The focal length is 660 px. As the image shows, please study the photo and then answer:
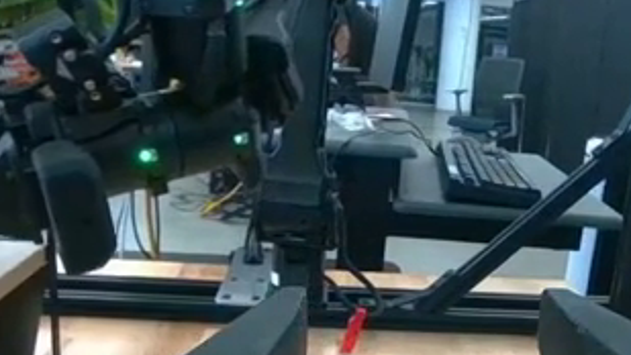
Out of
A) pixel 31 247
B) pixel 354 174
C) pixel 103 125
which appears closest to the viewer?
pixel 103 125

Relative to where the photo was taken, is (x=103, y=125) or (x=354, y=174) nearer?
(x=103, y=125)

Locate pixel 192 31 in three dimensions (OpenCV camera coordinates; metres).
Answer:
(-0.068, -0.082, 0.381)

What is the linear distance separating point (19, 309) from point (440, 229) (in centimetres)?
61.4

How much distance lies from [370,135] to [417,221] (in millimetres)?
163

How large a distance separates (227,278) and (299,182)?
0.539ft

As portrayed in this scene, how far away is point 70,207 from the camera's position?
0.327 meters

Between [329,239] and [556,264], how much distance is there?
1.513 feet

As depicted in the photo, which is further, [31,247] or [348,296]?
[348,296]

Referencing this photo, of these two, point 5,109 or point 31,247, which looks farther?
point 31,247

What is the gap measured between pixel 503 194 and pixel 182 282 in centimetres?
50.3

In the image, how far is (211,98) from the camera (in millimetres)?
408

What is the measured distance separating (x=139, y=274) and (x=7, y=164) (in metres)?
0.441

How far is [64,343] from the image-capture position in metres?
0.624

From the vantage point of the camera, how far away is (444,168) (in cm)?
112.1

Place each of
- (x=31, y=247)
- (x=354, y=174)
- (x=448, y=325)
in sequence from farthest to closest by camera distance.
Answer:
(x=354, y=174), (x=448, y=325), (x=31, y=247)

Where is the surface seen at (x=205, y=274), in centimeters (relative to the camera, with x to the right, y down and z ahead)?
(-12.8, 11.4, 78.4)

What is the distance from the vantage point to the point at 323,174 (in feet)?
2.175

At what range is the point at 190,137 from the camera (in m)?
0.409

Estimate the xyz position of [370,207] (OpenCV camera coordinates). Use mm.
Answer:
(85, 46, 1002)

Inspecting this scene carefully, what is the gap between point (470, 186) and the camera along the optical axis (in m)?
1.000

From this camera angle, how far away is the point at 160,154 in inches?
15.82

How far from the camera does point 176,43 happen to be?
1.260ft
